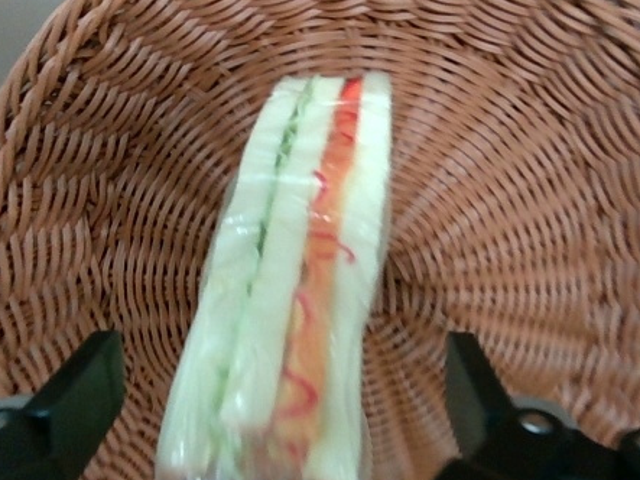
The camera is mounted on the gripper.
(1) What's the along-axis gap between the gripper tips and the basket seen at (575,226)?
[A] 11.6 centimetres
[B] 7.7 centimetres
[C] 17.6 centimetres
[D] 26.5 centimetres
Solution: B
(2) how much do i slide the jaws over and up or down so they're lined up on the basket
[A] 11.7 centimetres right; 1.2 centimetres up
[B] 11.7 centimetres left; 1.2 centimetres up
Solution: A
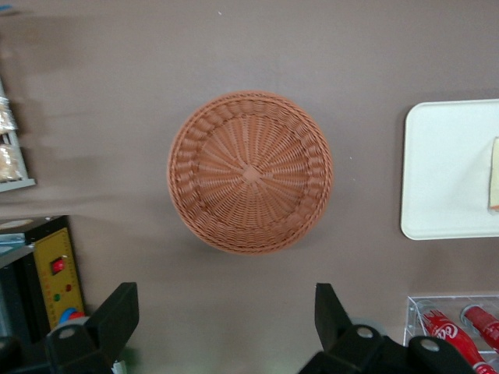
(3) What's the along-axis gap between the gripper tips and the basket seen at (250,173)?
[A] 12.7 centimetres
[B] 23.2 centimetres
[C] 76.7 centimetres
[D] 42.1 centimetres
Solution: D
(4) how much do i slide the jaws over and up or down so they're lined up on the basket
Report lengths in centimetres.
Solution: 1.3 centimetres right; 1.7 centimetres up
